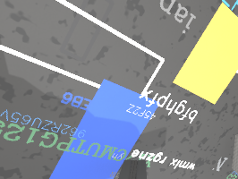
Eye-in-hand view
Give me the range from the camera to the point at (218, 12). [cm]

About 11.7 centimeters.

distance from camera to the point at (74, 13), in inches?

About 3.9 inches.

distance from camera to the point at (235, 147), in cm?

About 17.1 centimeters.

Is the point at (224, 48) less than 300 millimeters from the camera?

Yes.

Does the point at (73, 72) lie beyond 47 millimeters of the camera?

Yes.

